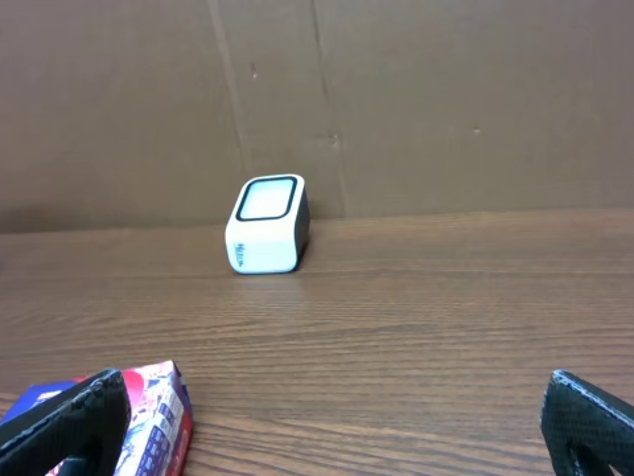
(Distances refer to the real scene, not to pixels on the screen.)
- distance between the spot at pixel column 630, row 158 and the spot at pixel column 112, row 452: 62.2 centimeters
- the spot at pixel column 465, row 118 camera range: 54.8 centimeters
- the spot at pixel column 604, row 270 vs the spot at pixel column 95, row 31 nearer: the spot at pixel column 604, row 270
